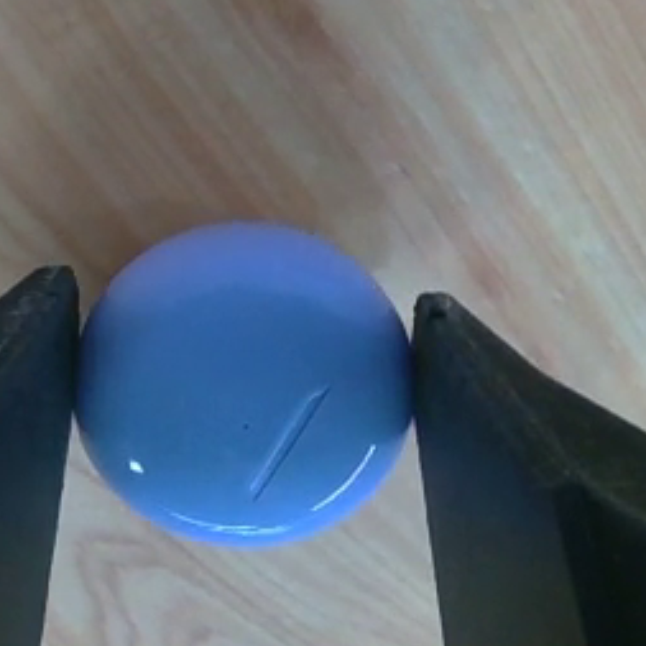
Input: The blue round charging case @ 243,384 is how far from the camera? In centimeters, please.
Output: Approx. 13.5 cm.
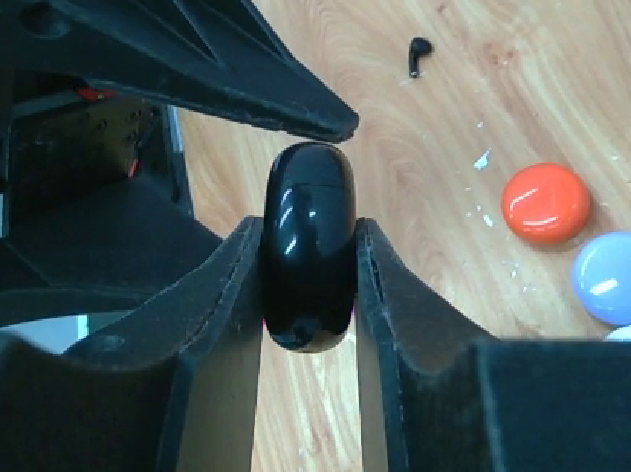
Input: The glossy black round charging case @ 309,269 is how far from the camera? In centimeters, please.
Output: Approx. 11.9 cm.
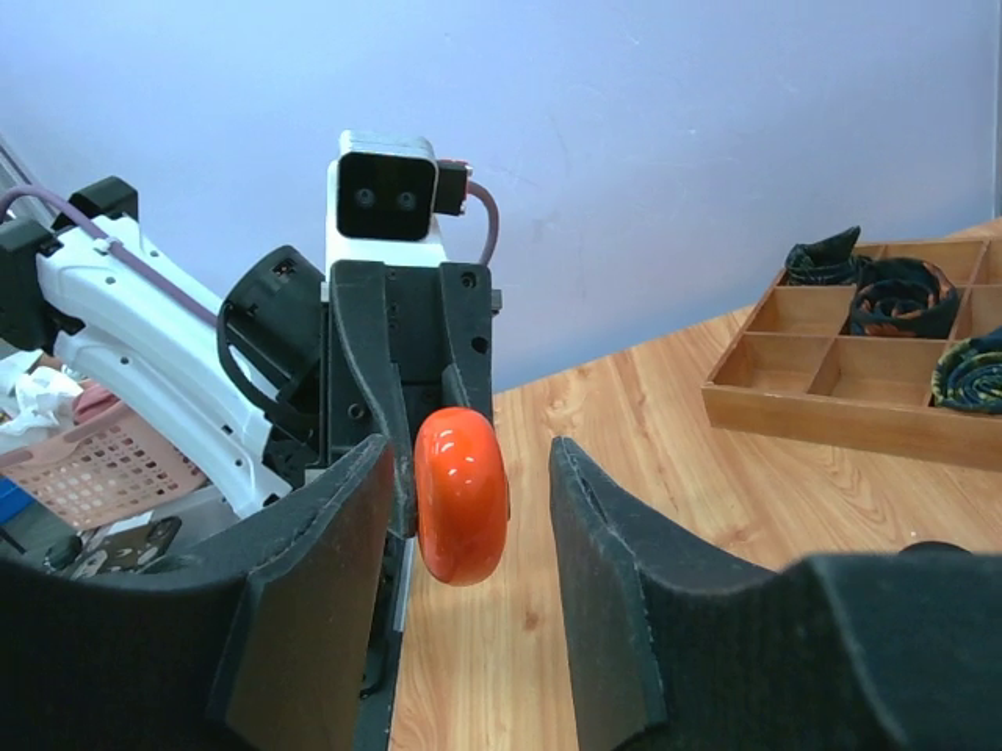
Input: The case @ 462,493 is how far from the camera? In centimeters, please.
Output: Approx. 15.2 cm.
